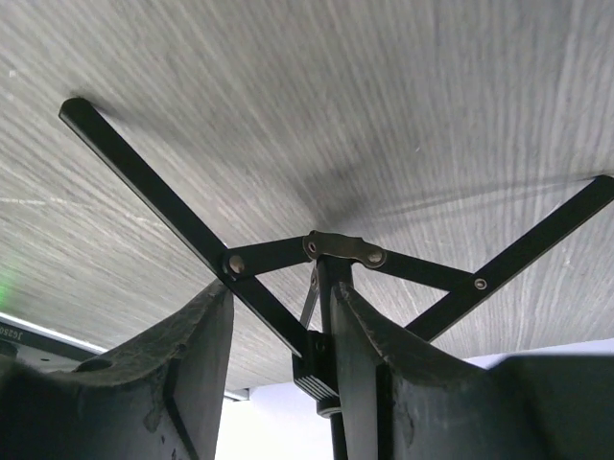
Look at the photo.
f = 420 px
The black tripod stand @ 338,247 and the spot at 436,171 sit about 4 cm from each other.
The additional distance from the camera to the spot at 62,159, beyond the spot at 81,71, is 3 cm.
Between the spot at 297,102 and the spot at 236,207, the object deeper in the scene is the spot at 236,207.
